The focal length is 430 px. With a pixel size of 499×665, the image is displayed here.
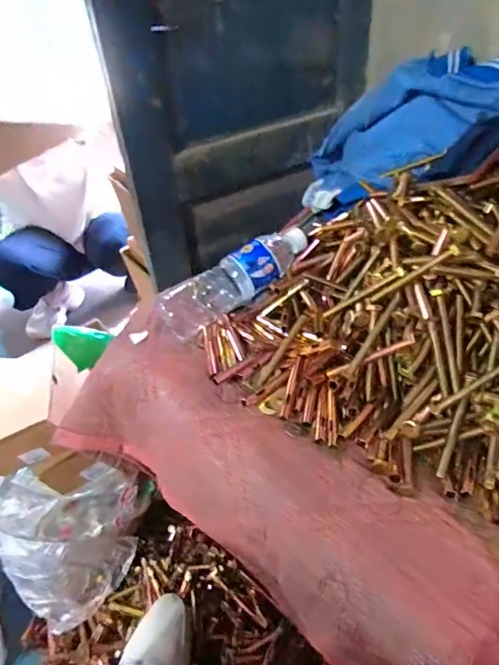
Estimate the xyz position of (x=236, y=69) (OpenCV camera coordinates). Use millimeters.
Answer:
(-21, -427, 701)

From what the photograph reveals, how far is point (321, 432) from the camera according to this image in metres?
0.45

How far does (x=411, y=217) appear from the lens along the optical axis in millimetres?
504

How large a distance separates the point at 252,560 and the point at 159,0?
2.286 feet

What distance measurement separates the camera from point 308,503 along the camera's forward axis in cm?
40.4

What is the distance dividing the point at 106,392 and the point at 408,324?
38.4 cm

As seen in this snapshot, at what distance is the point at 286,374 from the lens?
1.642 ft

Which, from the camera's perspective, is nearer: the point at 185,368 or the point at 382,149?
the point at 185,368

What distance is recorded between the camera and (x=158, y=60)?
618 mm

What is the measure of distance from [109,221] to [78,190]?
10.4cm

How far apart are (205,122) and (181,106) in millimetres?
51

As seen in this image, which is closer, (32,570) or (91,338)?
(32,570)

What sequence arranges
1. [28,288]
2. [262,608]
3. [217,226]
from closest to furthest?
[262,608] → [217,226] → [28,288]

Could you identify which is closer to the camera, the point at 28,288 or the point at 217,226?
the point at 217,226

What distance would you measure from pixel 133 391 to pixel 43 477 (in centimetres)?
27.0

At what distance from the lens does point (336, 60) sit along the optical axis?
30.51 inches

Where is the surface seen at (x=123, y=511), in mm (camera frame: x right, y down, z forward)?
(-209, 297, 713)

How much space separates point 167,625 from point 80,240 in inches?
37.97

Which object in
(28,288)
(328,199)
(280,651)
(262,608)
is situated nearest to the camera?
(280,651)

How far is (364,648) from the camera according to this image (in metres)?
0.34

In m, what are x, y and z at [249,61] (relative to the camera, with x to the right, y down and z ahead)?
(0.000, -0.443, 0.705)

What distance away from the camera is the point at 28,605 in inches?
28.32

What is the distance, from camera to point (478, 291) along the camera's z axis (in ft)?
1.44
